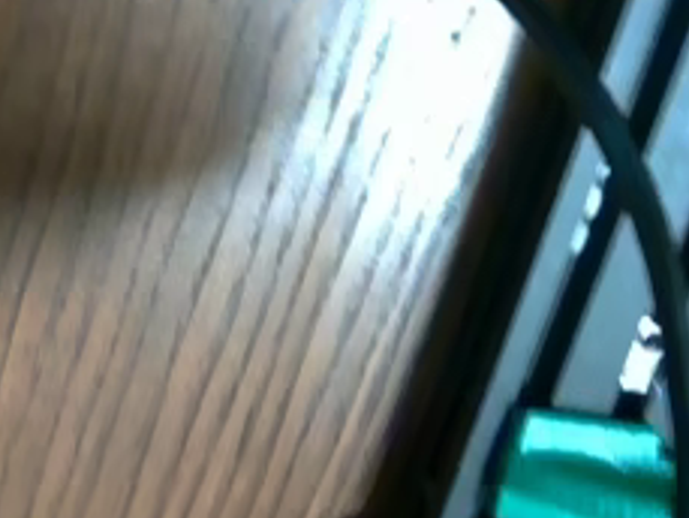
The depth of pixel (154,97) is 0.167 m.
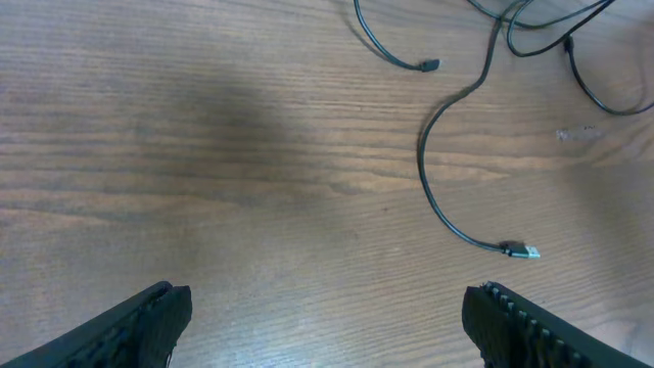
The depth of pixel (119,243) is 0.227 m.
